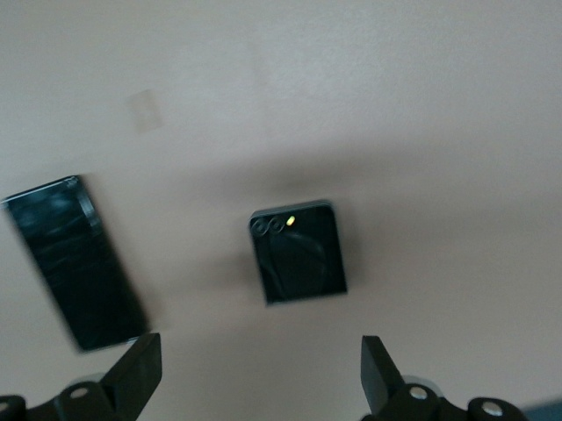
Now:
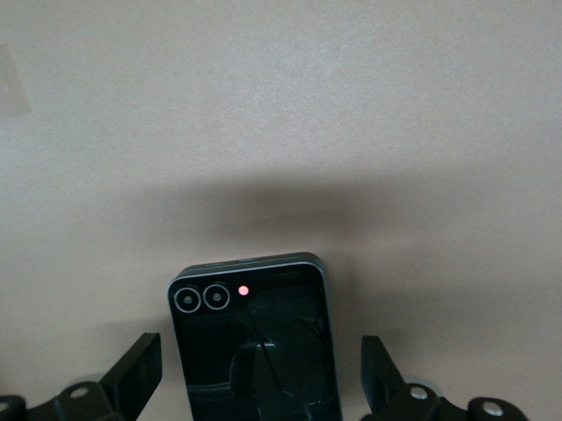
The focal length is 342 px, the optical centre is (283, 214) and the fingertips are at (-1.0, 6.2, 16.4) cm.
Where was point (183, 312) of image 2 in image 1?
[258, 235]
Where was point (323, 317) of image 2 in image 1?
[335, 235]
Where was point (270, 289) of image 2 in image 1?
[304, 220]
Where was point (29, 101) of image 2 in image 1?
[162, 119]
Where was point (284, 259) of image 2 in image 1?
[310, 200]
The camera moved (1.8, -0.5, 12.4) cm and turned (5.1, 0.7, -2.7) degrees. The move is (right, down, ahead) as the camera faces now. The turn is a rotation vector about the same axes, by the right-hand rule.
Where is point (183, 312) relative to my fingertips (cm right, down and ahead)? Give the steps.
In image 1: (258, 235)
Lens distortion: small
With the camera's turn undone = (258, 235) rotated by (-5.1, -0.7, 2.7) degrees = (252, 265)
Parallax in x = 252 − 183 = 69 px
Pixels from centre = 252 − 283 = -31 px
Depth = (focal length × move right − pixels from centre × move ahead) / parallax = (342 × 1.8 − (-31) × 12.4) / 69 = (615.6 − (-384.4)) / 69 = 1000 / 69 = 14.5 cm
Right of the camera = (x − centre x) × depth / focal length = (183 − 283) × 14.5 / 342 = -4.2 cm
Down from the camera = (y − centre y) × depth / focal length = (312 − 214) × 14.5 / 342 = 4.2 cm
From the fingertips = (right, down, depth) − fingertips = (-4.2, 4.2, 14.5) − (-1.0, 6.2, 16.4) = (-3.2, -2.0, -1.9) cm
If I closed now, would that point be between the fingertips? no
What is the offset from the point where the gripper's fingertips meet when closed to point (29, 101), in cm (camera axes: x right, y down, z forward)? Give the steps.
In image 1: (162, 119)
Lens distortion: small
With the camera's turn undone = (162, 119) rotated by (-5.1, -0.7, 2.7) degrees = (164, 145)
Parallax in x = 164 − 29 = 135 px
Pixels from centre = 164 − 283 = -119 px
Depth = (focal length × move right − pixels from centre × move ahead) / parallax = (342 × 1.8 − (-119) × 12.4) / 135 = (615.6 − (-1475.6)) / 135 = 2091.2 / 135 = 15.5 cm
Right of the camera ≈ -11.7 cm
Down from the camera ≈ -5.2 cm
From the fingertips = (right, down, depth) − fingertips = (-11.7, -5.2, 15.5) − (-1.0, 6.2, 16.4) = (-10.7, -11.4, -0.9) cm
If I closed now, would that point be between the fingertips? no
